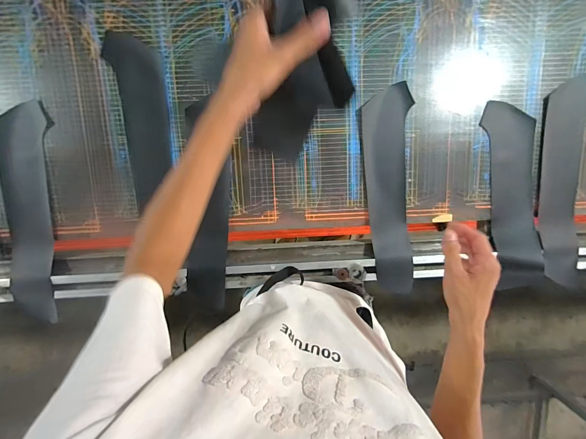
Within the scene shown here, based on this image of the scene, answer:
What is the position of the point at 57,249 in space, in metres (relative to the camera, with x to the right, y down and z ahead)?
(-0.503, 0.063, 0.632)

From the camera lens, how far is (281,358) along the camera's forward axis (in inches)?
14.17

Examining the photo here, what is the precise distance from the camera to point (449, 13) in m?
0.610

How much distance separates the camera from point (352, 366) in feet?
1.307

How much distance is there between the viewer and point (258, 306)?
485mm

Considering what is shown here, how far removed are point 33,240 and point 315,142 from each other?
628 mm

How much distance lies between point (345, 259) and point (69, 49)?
724 mm

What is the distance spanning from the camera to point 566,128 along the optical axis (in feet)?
2.131

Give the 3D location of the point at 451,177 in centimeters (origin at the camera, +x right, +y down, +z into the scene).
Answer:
(35.3, -9.5, 66.6)

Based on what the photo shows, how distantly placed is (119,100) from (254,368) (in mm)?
592

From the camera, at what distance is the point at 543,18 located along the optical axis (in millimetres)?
615

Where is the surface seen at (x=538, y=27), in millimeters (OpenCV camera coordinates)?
(510, -399, 618)

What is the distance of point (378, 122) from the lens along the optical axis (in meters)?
0.631

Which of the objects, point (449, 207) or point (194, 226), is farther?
point (449, 207)

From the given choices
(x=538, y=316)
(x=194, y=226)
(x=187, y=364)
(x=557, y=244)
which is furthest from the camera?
(x=538, y=316)

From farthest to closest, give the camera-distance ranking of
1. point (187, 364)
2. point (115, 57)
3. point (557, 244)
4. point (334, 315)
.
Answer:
point (557, 244) > point (115, 57) > point (334, 315) > point (187, 364)

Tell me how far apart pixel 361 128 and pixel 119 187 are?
0.533 meters

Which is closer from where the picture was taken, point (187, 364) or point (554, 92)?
point (187, 364)

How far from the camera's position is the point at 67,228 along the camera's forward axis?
0.634 meters

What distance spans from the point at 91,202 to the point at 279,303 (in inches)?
18.29

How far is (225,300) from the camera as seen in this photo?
64.1cm

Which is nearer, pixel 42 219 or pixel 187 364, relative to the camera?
pixel 187 364

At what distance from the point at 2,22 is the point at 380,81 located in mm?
773
